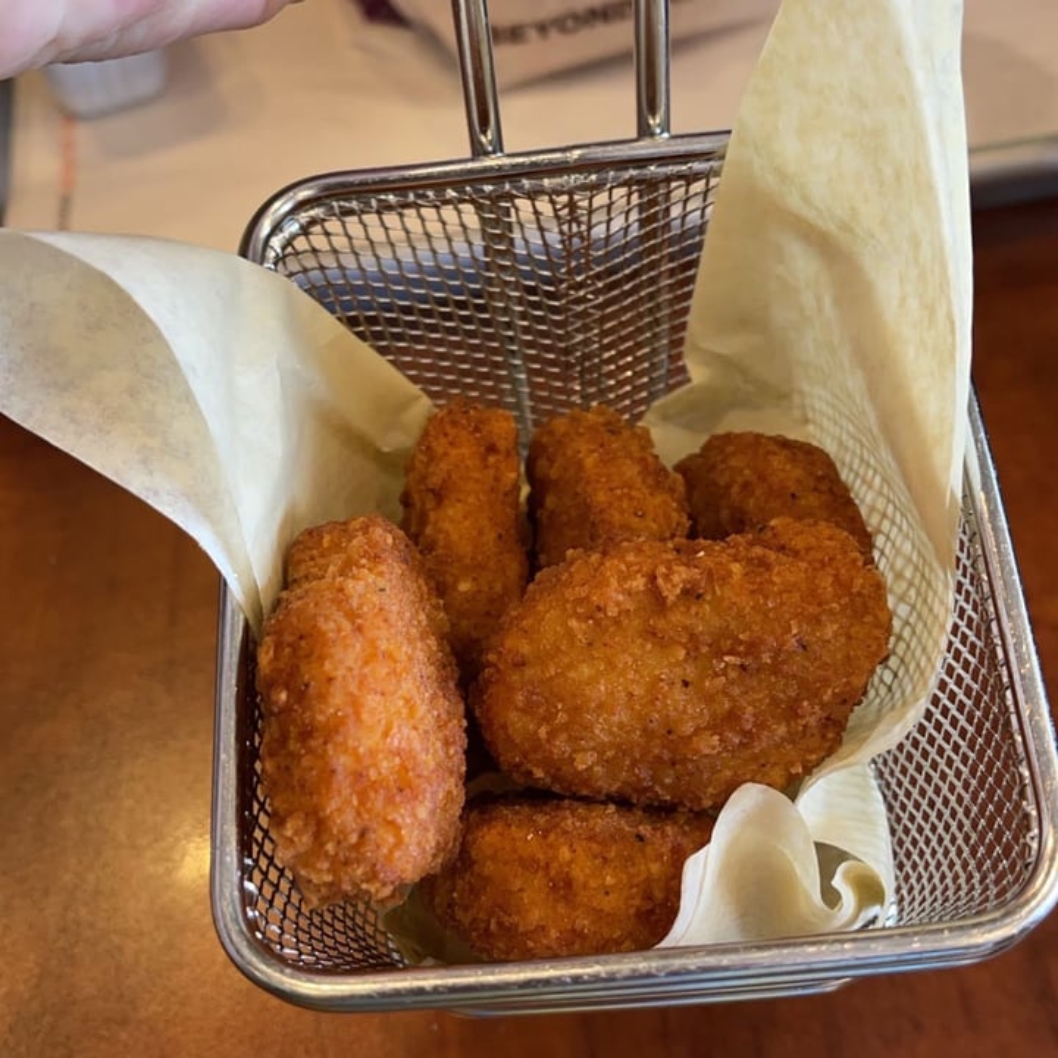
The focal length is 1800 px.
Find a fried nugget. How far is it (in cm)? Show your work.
Pixel: (685, 666)
Edge pixels: (479, 722), (888, 610)
Size in the image = sqrt((888 - 479)**2 + (722 - 610)**2) = 424 px
Real size ~ 6.2 cm
Distance from the camera = focal length * real size / size in the image = 1800 * 6.2 / 424 = 26.3 cm
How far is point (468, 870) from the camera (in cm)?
26.2
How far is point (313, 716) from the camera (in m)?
0.246
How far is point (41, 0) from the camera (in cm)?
24.5
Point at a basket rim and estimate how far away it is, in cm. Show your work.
Pixel: (472, 171)
Edge pixels: (256, 210), (728, 135)
Size in the image = sqrt((728 - 256)**2 + (210 - 135)**2) = 478 px
Real size ~ 7.8 cm
Distance from the camera = focal length * real size / size in the image = 1800 * 7.8 / 478 = 29.4 cm
